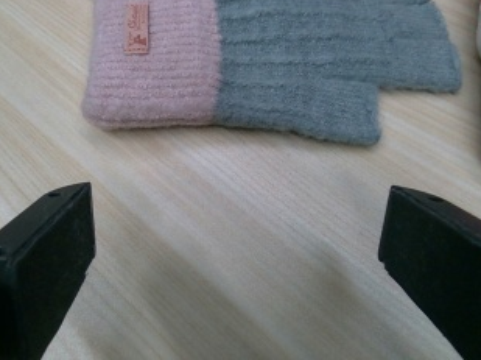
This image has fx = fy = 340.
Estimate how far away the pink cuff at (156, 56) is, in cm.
14.2
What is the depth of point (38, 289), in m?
0.063
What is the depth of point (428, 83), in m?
0.141
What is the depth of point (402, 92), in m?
0.145
